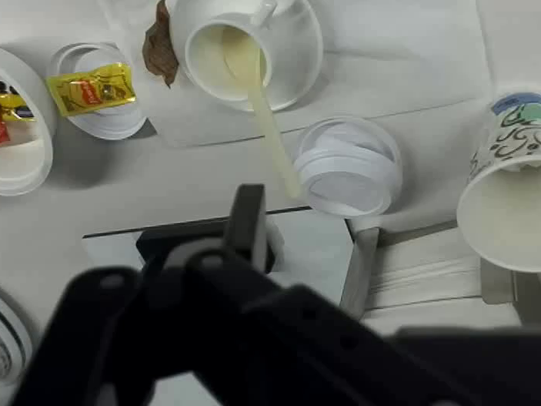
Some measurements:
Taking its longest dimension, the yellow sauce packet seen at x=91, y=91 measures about seven centimetres.
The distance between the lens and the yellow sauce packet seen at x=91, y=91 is forty-nine centimetres.
